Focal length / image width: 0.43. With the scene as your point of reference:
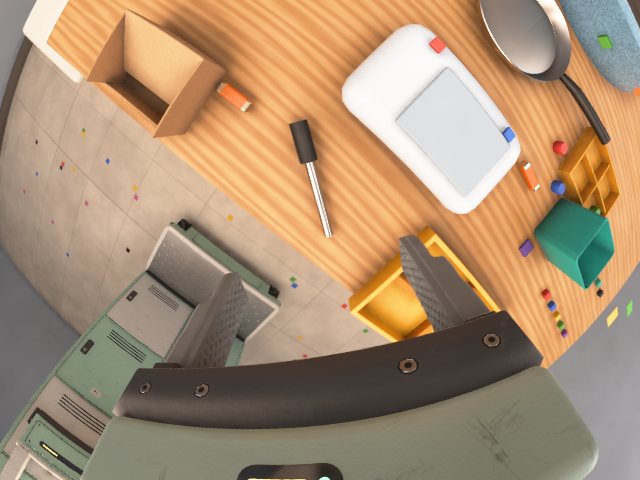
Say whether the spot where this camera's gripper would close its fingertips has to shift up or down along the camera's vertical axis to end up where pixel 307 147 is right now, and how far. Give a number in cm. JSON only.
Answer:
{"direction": "up", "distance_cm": 12.3}

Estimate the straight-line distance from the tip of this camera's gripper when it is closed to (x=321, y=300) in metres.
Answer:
1.15

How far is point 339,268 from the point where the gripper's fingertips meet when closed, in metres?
0.24

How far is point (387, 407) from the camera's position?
0.05m

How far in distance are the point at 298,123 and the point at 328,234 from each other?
0.14 metres

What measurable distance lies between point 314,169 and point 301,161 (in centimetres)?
1.9

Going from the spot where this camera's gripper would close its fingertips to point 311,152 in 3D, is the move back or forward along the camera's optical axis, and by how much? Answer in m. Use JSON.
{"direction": "forward", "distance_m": 0.155}

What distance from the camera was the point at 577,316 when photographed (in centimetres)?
44.9

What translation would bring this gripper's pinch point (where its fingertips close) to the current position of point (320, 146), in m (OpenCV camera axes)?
(0.001, -0.131, 0.171)

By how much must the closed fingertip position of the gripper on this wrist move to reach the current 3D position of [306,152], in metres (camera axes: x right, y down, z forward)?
(-0.015, -0.117, 0.153)

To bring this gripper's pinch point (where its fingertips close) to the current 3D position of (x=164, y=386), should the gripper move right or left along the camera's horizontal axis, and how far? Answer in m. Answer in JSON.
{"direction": "left", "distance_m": 0.043}

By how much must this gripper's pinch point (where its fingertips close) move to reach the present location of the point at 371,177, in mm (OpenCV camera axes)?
(65, -96, 185)

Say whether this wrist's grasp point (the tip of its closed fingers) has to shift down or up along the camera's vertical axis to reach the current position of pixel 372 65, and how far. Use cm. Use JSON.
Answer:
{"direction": "up", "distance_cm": 19.5}

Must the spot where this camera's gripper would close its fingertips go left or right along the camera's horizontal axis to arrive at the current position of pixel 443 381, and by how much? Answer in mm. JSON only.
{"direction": "right", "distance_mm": 25}

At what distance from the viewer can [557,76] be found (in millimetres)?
241

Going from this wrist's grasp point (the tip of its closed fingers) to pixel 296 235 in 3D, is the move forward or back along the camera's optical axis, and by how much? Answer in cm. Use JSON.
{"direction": "forward", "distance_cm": 21.6}

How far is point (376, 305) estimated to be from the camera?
15.89 inches

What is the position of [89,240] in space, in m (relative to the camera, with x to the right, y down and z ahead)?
(-1.281, 0.003, 1.156)

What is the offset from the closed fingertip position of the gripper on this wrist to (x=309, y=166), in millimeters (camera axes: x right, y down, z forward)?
(-12, -104, 165)
